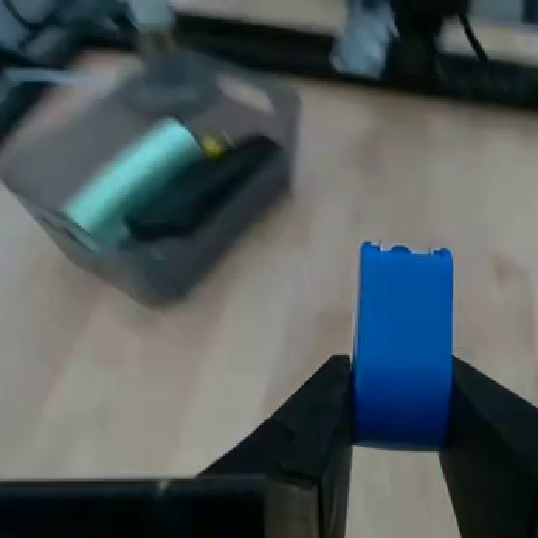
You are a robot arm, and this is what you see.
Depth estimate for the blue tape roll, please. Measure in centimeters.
9.0
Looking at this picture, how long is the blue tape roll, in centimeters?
3.7
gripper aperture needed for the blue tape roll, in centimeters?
1.7
